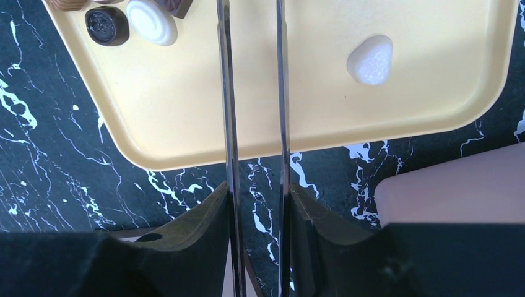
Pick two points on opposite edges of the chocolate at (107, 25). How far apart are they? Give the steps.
Physical span ≈ 2.9 cm
Endpoints: (88, 31), (127, 21)
Apparent span = √((127 - 88)² + (31 - 21)²) = 40 px
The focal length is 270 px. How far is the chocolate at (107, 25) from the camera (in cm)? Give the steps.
Distance from the camera = focal length · physical span / apparent span = 270 · 2.9 / 40 = 19.6 cm
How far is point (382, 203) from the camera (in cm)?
21.2
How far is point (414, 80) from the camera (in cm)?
19.5
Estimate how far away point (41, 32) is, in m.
0.220
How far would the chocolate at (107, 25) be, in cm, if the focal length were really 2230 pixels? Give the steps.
Distance from the camera = focal length · physical span / apparent span = 2230 · 2.9 / 40 = 161.7 cm
